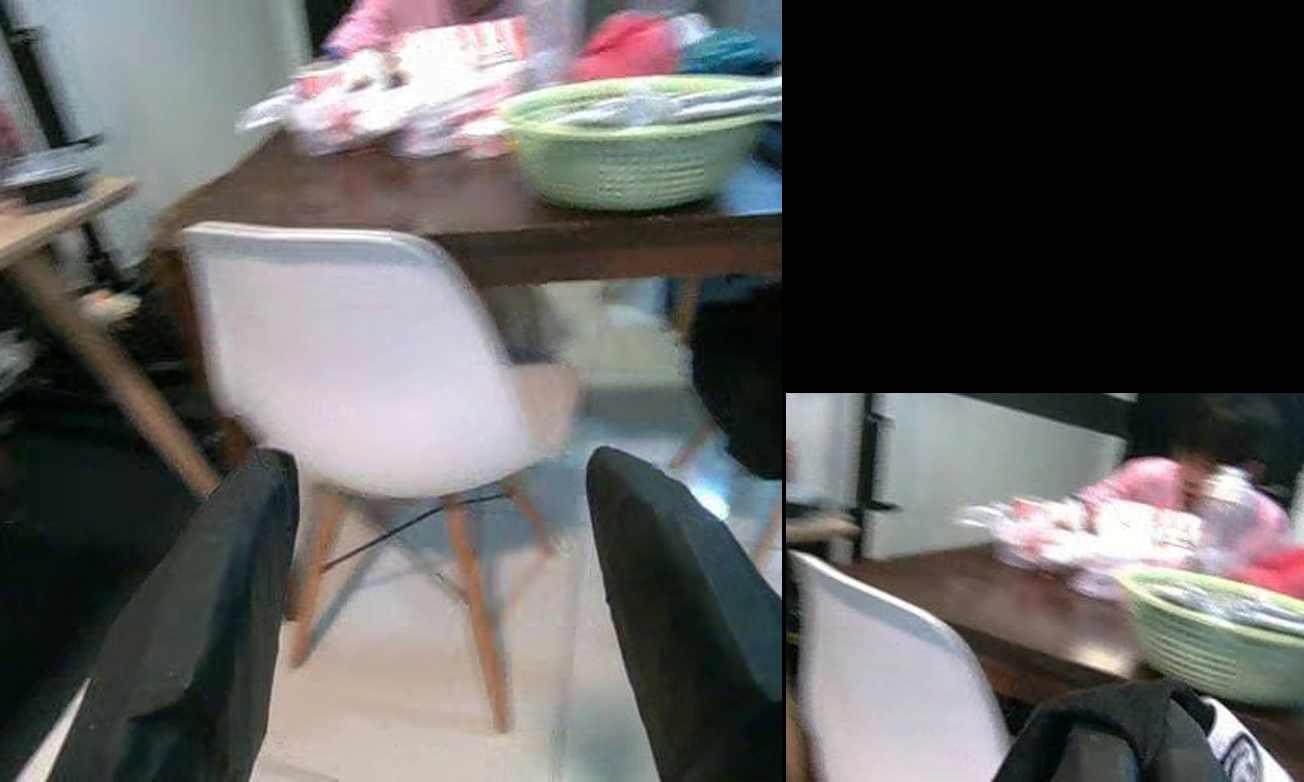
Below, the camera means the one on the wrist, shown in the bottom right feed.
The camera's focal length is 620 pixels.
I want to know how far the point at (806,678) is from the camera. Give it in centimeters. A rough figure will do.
72
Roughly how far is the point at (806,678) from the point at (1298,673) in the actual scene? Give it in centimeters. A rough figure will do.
54
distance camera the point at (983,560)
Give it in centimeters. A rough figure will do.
117
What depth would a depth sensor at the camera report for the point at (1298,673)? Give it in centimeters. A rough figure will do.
57
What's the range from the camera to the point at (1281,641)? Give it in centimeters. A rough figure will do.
55
